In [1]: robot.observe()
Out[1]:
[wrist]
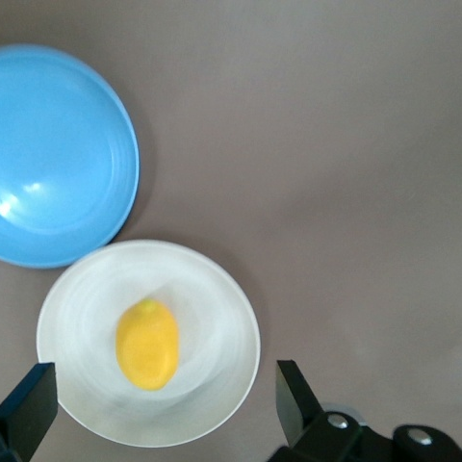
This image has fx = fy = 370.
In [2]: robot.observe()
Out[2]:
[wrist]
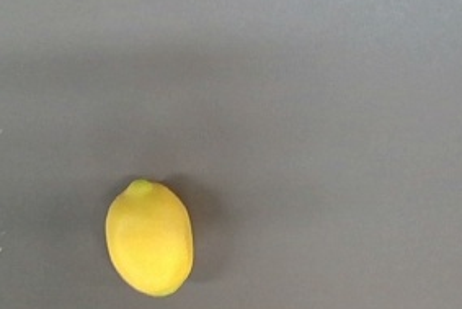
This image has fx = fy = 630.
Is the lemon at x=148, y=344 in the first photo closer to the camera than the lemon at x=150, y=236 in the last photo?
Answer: yep
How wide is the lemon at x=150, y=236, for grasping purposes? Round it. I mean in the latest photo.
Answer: 6 cm
